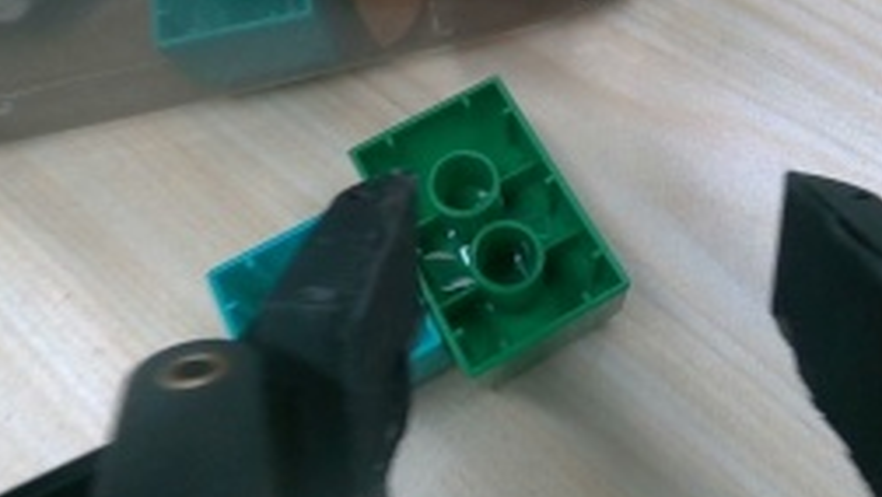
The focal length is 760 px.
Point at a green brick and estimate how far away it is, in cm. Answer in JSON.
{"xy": [516, 264], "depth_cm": 14.1}
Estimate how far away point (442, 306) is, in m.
0.131
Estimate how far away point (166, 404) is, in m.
0.062
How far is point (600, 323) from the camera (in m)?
0.147
